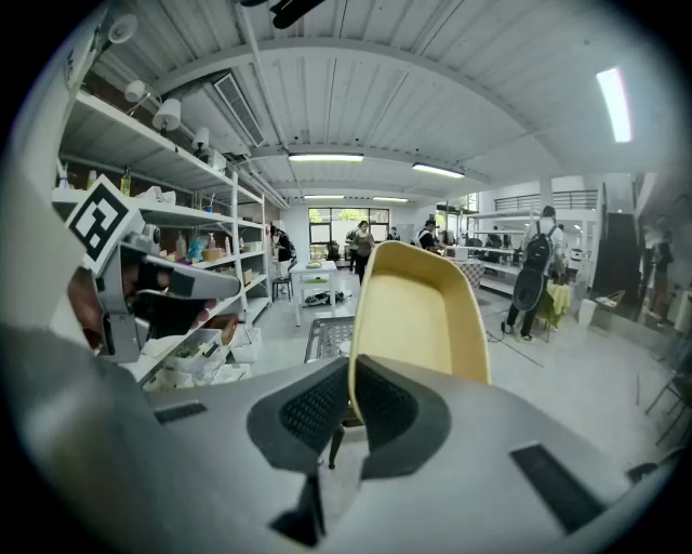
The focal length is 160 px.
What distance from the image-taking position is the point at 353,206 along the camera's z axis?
5087mm

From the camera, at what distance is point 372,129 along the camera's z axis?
2010 mm

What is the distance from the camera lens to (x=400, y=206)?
5238 mm

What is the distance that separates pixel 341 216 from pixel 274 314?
3.745 m

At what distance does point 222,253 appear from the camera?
1501 millimetres

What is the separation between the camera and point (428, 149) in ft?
8.098

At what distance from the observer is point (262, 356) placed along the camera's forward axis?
1496mm

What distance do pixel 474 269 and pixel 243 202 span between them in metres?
4.182

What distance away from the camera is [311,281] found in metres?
2.151

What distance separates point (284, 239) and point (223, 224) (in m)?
1.941

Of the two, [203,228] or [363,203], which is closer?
[203,228]

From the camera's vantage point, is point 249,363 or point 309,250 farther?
point 309,250

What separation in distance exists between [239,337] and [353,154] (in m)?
2.996

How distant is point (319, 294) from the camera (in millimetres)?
2991

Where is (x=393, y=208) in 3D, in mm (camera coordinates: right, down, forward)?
(1372, -2282, 5226)

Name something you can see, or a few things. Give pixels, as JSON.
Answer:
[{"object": "container", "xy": [416, 315]}]

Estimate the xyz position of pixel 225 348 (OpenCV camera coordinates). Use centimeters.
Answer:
(-121.8, 70.5, 124.9)

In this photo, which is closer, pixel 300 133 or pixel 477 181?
pixel 300 133
